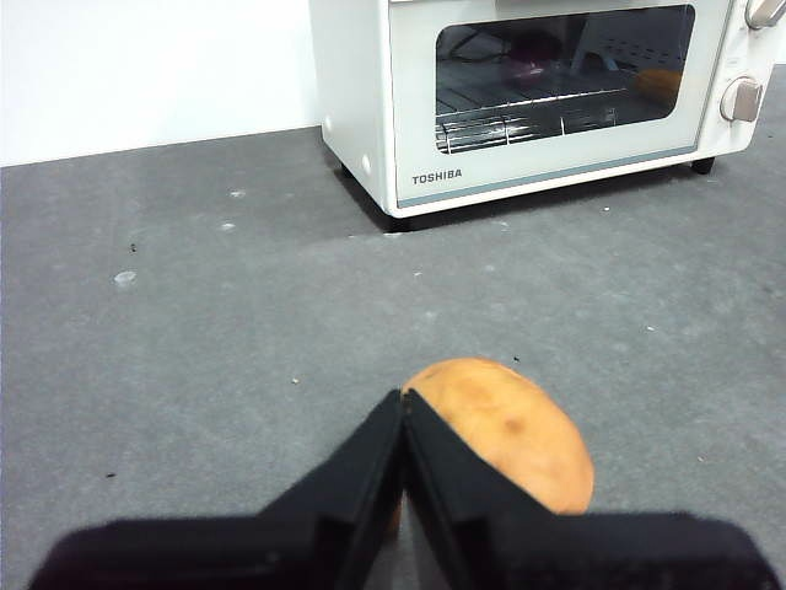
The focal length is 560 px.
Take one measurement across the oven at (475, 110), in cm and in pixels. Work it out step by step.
Physical size ≈ 40.0 cm
Endpoints: (318, 110), (759, 110)
Size in pixels = 759 − 318 = 441 px
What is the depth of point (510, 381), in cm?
22.5
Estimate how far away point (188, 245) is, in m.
0.462
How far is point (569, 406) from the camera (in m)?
0.293
